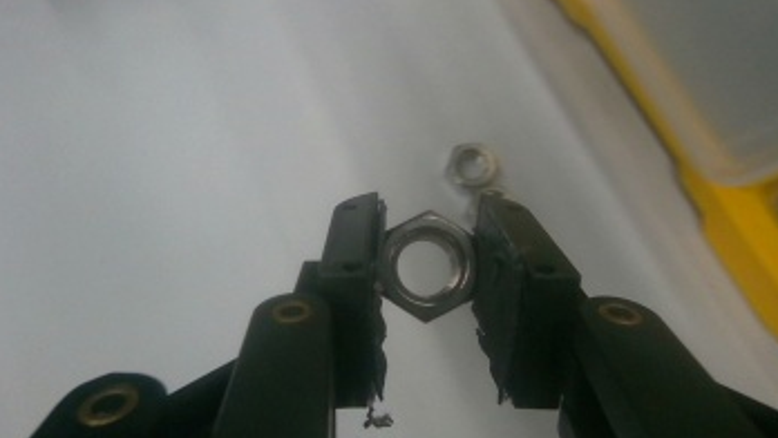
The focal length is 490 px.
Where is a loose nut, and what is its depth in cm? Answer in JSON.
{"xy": [472, 164], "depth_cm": 22.7}
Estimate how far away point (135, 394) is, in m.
0.059
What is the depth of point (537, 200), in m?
0.225
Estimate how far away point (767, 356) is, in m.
0.205
